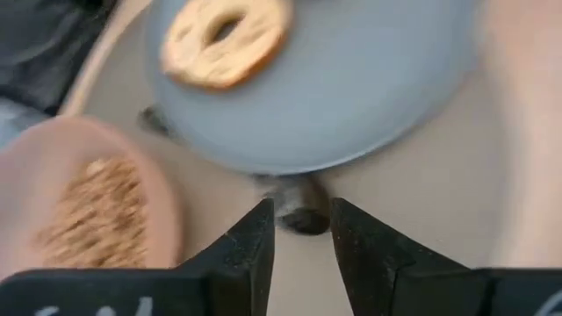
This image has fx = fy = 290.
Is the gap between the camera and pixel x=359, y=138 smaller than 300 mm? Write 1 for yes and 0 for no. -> 1
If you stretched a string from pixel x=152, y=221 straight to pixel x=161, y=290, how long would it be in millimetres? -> 179
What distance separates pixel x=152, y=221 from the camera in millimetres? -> 196
